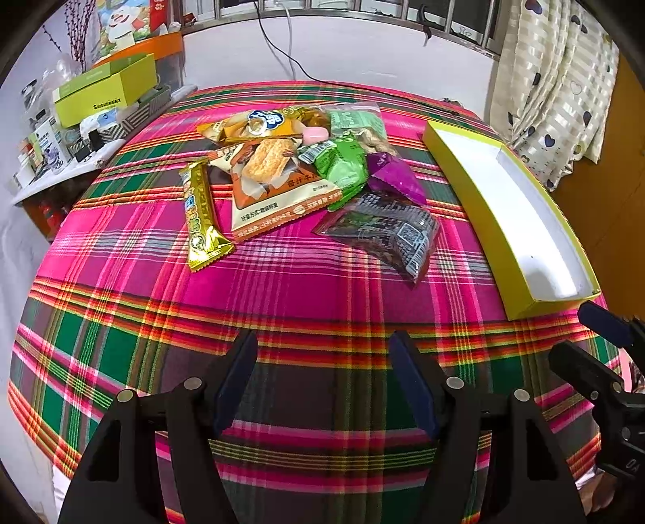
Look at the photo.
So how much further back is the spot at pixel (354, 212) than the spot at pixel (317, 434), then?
Roughly 3.1 in
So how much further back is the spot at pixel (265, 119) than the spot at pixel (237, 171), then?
Roughly 1.7 in
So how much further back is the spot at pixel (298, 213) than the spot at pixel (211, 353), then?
Roughly 1.9 in
